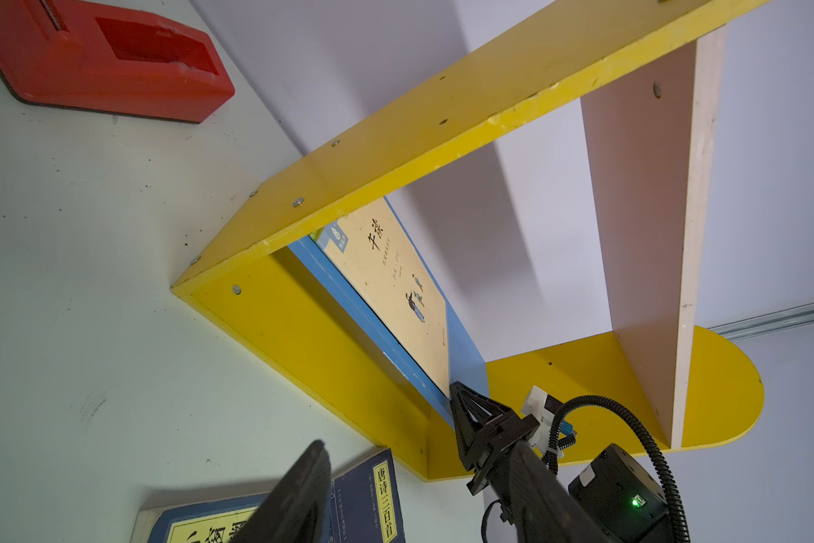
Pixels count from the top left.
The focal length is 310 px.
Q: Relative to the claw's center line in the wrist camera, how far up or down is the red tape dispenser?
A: Jog 5 inches up.
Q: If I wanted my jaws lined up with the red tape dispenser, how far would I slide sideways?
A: For the red tape dispenser: 9 inches left.
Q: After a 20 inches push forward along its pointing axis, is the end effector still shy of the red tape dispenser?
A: no
